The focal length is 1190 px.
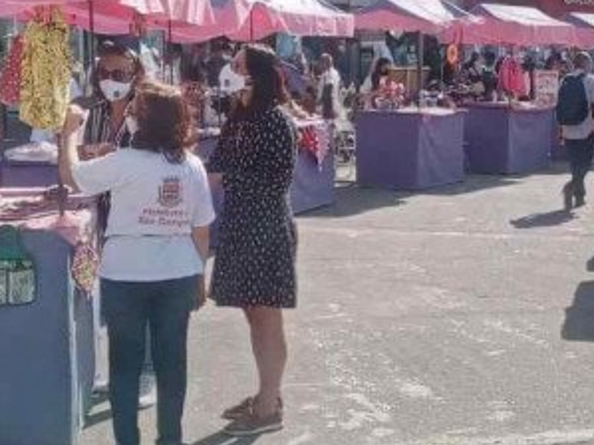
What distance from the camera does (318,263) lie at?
990cm

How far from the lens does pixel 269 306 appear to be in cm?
548

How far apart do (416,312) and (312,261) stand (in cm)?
203

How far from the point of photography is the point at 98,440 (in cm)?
562

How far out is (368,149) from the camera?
48.7ft

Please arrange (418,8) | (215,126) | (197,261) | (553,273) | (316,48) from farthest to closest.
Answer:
1. (316,48)
2. (418,8)
3. (215,126)
4. (553,273)
5. (197,261)

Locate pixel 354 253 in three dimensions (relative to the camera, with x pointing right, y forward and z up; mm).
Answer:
(504, 10342, -267)

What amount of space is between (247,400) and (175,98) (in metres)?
1.68

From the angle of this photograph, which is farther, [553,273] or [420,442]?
[553,273]

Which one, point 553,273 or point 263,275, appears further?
point 553,273

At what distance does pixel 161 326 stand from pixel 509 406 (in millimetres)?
1975

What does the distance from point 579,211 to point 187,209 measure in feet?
28.5

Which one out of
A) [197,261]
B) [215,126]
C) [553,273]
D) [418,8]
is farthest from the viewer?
[418,8]

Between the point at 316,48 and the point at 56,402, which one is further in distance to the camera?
the point at 316,48

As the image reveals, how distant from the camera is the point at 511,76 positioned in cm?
1899

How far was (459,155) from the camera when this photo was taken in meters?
15.4

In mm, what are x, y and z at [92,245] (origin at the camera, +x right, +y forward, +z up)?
(-944, 5680, -106)

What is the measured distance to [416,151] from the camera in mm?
14367

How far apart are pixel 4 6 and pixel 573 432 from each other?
5726 millimetres

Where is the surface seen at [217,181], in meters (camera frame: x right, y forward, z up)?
(-0.37, 5.67, 0.19)

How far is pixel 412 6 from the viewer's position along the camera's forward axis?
16.2 m

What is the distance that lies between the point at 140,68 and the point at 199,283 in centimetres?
360

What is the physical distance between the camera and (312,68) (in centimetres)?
2366
